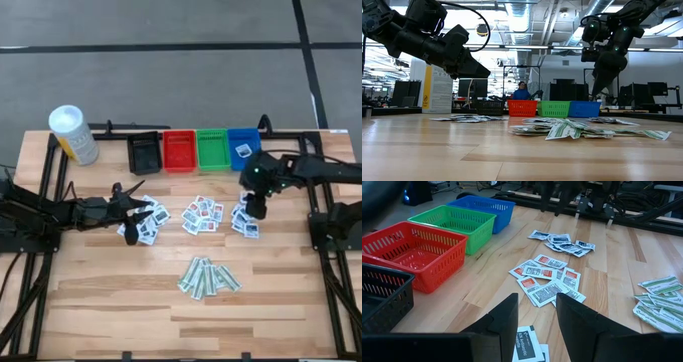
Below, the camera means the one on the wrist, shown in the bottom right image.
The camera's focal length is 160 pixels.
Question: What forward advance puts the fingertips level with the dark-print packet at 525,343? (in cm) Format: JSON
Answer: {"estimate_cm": 6}

